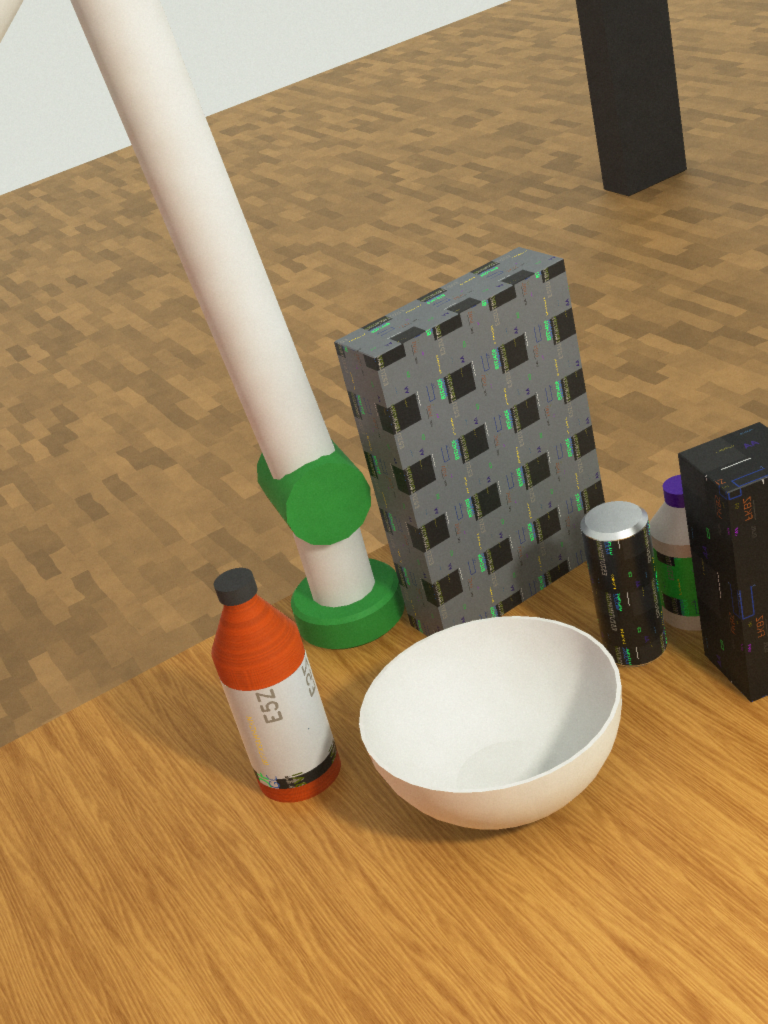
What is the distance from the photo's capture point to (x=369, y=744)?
40.05 inches

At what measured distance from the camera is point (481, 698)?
1108 mm

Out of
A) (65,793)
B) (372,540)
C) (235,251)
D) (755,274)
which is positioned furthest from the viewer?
(755,274)

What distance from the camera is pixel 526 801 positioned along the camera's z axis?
945 millimetres

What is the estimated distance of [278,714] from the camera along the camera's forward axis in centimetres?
104.6

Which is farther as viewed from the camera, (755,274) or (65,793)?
(755,274)

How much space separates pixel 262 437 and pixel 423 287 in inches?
97.36

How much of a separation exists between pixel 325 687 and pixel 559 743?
0.765 feet

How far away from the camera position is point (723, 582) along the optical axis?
1034 millimetres

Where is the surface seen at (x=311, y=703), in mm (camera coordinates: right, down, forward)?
(-56, 147, 1064)

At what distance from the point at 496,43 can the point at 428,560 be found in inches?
187.05

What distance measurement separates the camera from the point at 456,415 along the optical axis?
44.47 inches

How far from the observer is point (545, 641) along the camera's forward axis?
1.09 m

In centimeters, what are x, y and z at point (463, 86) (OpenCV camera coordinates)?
(29.2, -156.2, 507.9)

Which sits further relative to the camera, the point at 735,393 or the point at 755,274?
the point at 755,274

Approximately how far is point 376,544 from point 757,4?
3479 millimetres

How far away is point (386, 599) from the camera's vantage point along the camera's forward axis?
1.24 m
